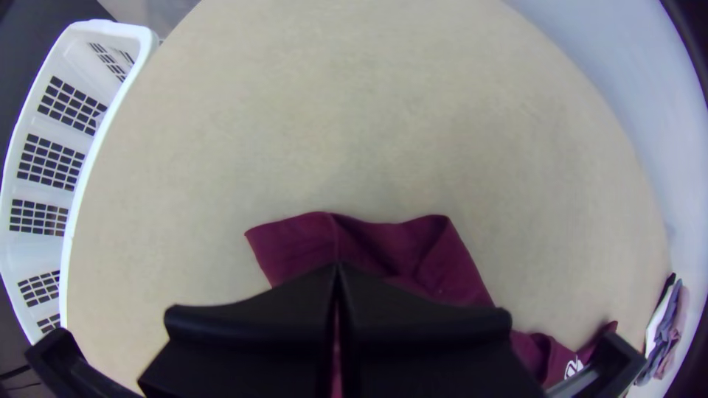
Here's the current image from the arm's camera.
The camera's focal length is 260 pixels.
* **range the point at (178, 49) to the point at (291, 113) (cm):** 13.1
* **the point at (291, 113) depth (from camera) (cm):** 15.3
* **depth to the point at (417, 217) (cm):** 14.9
